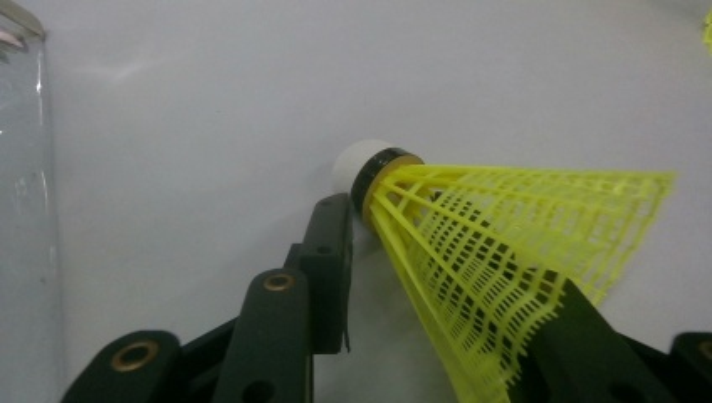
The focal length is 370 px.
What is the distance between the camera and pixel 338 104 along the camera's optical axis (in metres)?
0.159

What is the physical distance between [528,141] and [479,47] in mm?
63

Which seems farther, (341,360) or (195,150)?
(195,150)

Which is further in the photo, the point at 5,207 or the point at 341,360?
the point at 5,207

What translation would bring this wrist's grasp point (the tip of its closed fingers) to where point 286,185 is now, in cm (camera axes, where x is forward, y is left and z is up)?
(2.2, 3.6, 1.3)

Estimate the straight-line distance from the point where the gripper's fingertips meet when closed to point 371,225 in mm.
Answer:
18

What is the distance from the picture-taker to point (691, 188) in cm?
13.2

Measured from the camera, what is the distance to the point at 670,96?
0.523 ft

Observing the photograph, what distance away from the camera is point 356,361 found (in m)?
0.101

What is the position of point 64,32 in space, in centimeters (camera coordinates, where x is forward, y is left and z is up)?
(19.2, 15.5, 9.0)

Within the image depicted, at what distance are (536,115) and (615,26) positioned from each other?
0.088 metres

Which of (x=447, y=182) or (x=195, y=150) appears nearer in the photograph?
(x=447, y=182)

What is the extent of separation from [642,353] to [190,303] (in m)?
0.111

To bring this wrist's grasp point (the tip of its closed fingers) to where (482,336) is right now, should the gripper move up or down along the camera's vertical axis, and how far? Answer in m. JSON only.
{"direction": "down", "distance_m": 0.017}

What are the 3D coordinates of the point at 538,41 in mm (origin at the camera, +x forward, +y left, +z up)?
(183, -92, 81)

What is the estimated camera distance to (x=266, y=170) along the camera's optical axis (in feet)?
0.457

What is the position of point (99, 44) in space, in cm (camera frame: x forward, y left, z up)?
(18.6, 13.2, 8.1)

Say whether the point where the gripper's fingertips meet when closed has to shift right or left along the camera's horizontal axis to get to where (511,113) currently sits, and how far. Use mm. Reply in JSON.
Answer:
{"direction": "right", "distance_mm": 56}

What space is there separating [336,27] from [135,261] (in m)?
0.146

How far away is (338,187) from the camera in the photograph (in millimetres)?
107

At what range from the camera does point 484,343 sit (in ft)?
0.217

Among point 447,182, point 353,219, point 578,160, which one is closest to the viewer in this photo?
point 447,182

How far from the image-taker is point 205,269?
0.117 m

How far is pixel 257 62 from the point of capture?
6.93 inches

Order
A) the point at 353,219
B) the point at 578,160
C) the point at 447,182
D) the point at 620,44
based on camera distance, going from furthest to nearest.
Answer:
the point at 620,44
the point at 578,160
the point at 353,219
the point at 447,182

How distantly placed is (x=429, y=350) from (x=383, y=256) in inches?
1.23

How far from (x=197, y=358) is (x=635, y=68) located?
0.696ft
